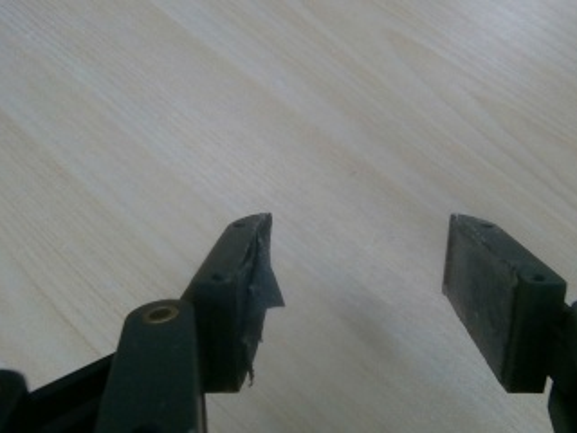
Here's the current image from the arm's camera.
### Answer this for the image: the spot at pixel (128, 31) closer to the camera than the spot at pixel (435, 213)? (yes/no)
No

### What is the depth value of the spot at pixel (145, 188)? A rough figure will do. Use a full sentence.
The camera sees the spot at pixel (145, 188) at a depth of 6 inches.

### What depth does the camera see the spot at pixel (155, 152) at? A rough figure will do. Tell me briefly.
The depth of the spot at pixel (155, 152) is 7 inches.

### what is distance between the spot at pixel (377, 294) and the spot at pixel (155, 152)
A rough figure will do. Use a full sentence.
Taking depth into account, the spot at pixel (377, 294) and the spot at pixel (155, 152) are 4 inches apart.

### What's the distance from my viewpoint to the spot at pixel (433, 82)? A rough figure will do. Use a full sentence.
Seen from the camera, the spot at pixel (433, 82) lies at a depth of 7 inches.

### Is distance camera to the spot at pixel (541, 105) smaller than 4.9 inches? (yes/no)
No

